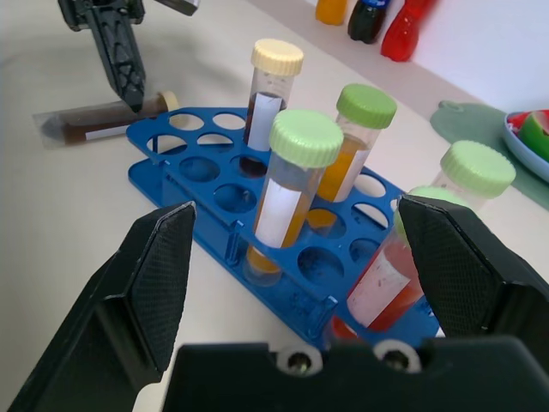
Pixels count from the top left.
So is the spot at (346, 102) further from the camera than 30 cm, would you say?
No
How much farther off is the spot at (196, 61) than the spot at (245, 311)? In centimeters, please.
Approximately 22.8 cm
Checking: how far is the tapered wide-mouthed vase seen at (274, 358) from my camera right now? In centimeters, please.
Tapered wide-mouthed vase not found
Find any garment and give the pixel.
Not visible
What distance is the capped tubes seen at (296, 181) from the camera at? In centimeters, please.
Approximately 16.5 cm
